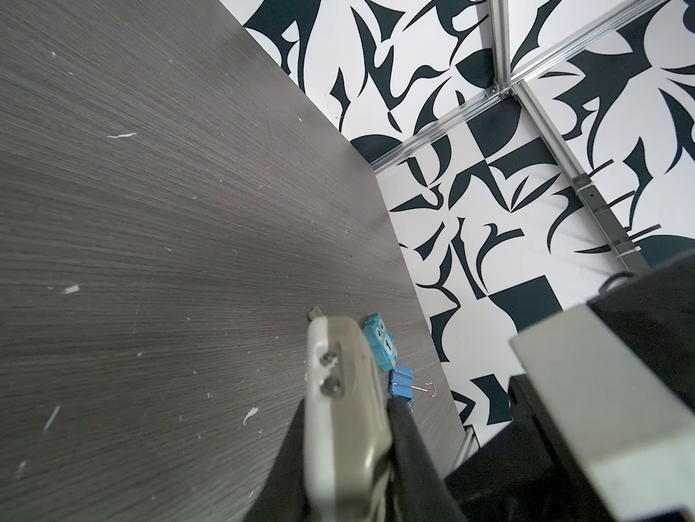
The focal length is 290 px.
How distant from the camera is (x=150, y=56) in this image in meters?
0.26

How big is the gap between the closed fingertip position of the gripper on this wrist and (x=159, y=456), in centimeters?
13.3

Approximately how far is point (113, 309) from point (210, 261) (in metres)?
0.08

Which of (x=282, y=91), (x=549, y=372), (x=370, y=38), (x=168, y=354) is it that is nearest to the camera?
(x=549, y=372)

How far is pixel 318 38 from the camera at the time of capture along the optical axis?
55.2cm

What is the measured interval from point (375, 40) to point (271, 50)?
0.22 metres

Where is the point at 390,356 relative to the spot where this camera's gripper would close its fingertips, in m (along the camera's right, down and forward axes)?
(0.064, 0.081, 0.331)

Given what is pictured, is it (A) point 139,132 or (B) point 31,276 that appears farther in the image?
(A) point 139,132

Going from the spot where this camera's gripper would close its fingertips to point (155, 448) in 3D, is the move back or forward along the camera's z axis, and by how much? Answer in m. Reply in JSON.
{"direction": "forward", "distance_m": 0.068}

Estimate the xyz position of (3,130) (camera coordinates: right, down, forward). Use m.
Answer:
(-0.184, -0.065, 0.154)

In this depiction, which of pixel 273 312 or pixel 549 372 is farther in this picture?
pixel 273 312

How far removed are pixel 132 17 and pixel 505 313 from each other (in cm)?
81.1

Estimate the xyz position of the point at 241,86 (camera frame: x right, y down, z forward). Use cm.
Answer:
(-14.4, -22.1, 38.8)

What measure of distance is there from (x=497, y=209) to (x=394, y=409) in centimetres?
79.1

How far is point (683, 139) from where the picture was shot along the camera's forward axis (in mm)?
608

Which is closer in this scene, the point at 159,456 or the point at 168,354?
the point at 159,456

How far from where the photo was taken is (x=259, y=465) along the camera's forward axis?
8.37 inches

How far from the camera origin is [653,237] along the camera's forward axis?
60.7 cm

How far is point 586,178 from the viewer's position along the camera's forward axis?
2.161 feet

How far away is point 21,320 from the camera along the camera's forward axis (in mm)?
137

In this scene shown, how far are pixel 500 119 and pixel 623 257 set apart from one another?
1.423 ft

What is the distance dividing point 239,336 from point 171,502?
0.10 meters

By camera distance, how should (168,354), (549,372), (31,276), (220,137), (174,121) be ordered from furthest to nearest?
1. (220,137)
2. (174,121)
3. (168,354)
4. (31,276)
5. (549,372)

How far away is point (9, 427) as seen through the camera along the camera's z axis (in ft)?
0.41

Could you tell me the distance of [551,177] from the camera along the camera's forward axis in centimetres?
71.3

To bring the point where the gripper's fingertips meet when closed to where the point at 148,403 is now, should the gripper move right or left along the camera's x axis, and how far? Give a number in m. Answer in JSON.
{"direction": "left", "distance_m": 0.112}

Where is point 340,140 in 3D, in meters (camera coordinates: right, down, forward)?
(-0.017, -0.276, 0.705)
